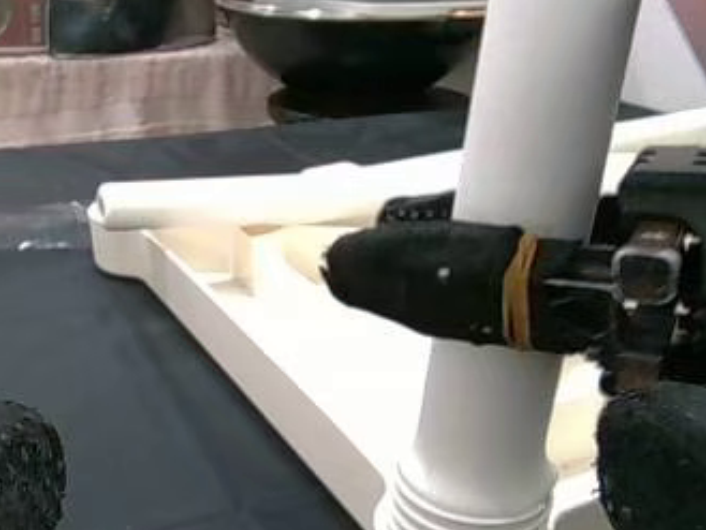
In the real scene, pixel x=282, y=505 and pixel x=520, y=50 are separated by 19.5 centimetres, point to point.
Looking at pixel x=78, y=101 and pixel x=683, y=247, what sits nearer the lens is pixel x=683, y=247.
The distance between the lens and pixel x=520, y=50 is 19.4 centimetres.
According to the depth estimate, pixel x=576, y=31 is 19.0 centimetres from the camera.
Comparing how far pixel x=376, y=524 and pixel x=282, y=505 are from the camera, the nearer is pixel x=376, y=524.
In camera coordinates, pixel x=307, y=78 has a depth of 100.8 centimetres.
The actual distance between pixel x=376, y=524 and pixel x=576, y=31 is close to 14.5 centimetres.
